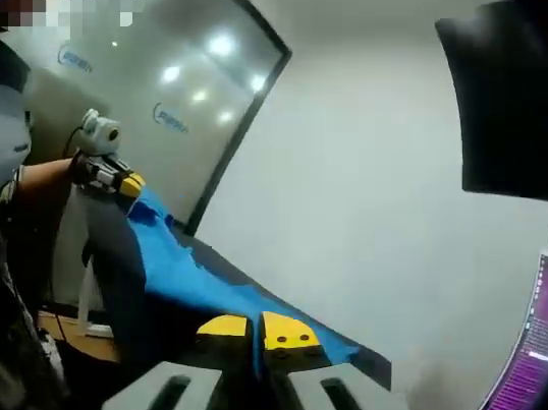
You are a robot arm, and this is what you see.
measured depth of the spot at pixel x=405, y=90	85 centimeters
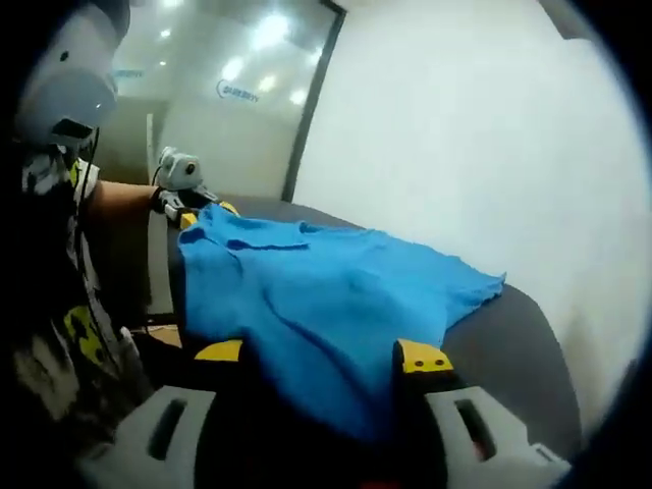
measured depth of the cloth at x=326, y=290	20 centimeters
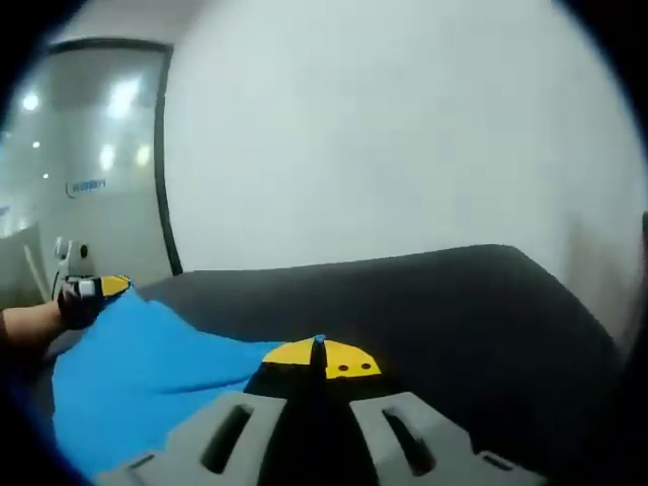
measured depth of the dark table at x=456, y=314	16 centimeters
